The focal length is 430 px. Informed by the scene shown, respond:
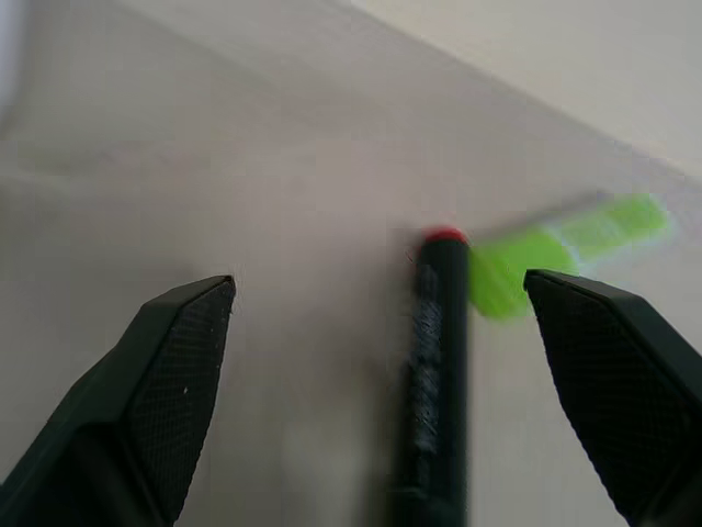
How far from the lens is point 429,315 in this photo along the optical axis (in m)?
0.130

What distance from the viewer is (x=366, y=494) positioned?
0.108 metres

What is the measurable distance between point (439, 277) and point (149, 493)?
100 mm

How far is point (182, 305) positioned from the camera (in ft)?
0.244

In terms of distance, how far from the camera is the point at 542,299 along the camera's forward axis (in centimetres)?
9.5

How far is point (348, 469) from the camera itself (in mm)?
108

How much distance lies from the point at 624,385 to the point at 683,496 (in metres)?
0.016

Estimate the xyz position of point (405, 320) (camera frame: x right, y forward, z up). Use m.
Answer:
(0.019, 0.135, -0.018)

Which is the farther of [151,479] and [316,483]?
[316,483]

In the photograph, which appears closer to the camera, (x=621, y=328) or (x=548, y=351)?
(x=621, y=328)

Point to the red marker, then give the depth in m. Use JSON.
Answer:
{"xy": [439, 340], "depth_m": 0.123}

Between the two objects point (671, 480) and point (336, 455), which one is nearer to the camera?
point (671, 480)

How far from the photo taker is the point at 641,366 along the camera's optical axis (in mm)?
63

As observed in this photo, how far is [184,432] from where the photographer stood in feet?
0.236

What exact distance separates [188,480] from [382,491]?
55 mm

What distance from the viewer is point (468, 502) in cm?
10.9

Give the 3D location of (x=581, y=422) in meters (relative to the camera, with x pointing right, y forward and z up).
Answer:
(0.044, 0.079, -0.029)

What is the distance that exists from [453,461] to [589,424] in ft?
0.132
